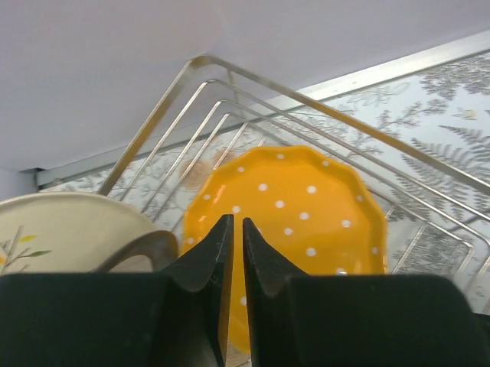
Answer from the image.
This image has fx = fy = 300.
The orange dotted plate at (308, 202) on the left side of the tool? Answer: No
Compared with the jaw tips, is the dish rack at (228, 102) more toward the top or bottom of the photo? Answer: Top
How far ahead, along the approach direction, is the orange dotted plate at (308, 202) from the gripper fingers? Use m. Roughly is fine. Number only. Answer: 0.09
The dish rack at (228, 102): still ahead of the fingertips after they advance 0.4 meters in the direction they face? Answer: No
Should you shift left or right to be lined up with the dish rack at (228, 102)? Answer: left
